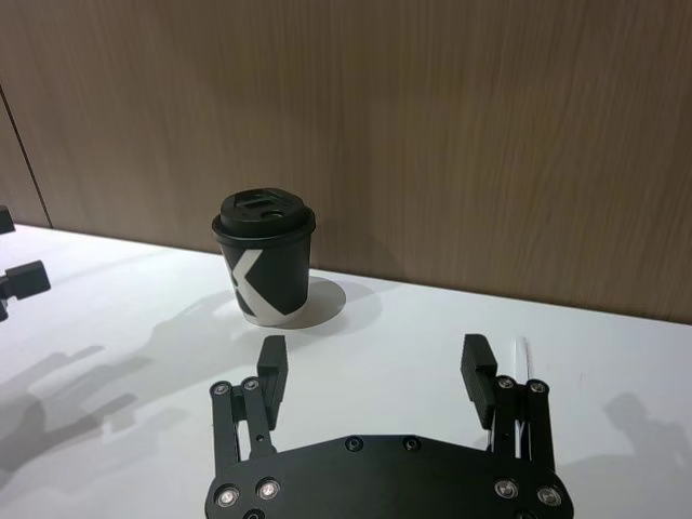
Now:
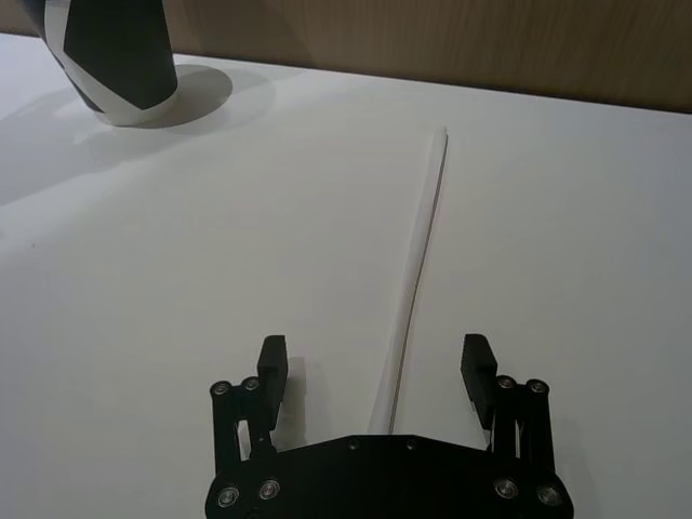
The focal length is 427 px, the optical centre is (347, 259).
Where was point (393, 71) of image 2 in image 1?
[470, 287]
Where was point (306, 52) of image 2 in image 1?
[401, 271]
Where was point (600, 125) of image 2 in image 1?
[652, 337]
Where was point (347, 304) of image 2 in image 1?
hidden
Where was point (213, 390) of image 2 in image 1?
on the gripper
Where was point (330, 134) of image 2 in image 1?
[429, 339]
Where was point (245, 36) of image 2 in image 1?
[354, 257]
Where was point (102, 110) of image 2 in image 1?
[254, 314]
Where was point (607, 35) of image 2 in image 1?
[642, 270]
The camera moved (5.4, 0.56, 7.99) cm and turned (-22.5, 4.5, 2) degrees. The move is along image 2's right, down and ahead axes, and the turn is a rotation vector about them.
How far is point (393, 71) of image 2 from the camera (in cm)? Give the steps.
Same point in image 1: (470, 287)
Lens distortion: small
Corrected for the turn = (470, 287) rotated by (22.5, -4.5, -2) degrees = (438, 111)
Disparity in x = 438 - 393 = 45 px
Pixels from centre = 438 - 347 = 91 px
Depth = (focal length × move right - pixels from centre × move ahead) / disparity = (427 × 5.4 - 91 × 7.99) / 45 = (2305.8 - 727.09) / 45 = 1578.71 / 45 = 35.1 cm
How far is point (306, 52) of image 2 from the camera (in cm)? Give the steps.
Same point in image 1: (401, 271)
Lens distortion: small
Corrected for the turn = (401, 271) rotated by (22.5, -4.5, -2) degrees = (367, 95)
Disparity in x = 367 - 306 = 61 px
Pixels from centre = 367 - 347 = 20 px
Depth = (focal length × move right - pixels from centre × move ahead) / disparity = (427 × 5.4 - 20 × 7.99) / 61 = (2305.8 - 159.8) / 61 = 2146 / 61 = 35.2 cm
